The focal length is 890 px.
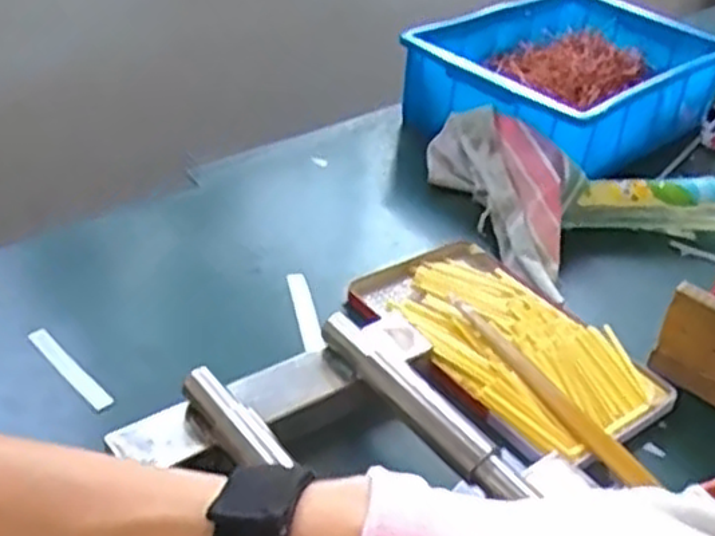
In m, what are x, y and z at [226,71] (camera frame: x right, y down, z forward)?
(-0.195, -0.294, 1.347)

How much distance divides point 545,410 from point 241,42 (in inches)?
37.41

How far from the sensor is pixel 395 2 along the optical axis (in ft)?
4.627

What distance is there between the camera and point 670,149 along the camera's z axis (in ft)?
2.796

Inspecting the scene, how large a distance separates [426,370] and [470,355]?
34 millimetres

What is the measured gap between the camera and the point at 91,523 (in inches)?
10.10

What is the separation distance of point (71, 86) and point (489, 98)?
70.6 centimetres

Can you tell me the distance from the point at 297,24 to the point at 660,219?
790mm

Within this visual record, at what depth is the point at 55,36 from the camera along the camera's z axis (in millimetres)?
1178

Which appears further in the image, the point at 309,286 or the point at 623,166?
the point at 623,166

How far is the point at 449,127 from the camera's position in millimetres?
760

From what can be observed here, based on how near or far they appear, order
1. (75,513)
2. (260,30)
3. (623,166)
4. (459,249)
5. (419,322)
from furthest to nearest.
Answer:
(260,30), (623,166), (459,249), (419,322), (75,513)

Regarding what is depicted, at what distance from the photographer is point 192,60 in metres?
1.311

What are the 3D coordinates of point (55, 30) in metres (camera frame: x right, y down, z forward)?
(-0.389, -0.307, 1.171)

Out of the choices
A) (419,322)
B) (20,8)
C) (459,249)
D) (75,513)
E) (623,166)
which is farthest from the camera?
(20,8)

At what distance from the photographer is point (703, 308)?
0.539 metres

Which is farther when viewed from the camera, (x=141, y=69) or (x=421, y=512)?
(x=141, y=69)

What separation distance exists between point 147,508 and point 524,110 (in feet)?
1.776

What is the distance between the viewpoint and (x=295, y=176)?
739mm

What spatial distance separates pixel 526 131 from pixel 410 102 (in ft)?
0.487

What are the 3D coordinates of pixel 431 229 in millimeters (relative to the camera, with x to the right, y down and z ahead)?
(59, -30, 707)

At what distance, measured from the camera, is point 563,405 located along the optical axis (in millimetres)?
527
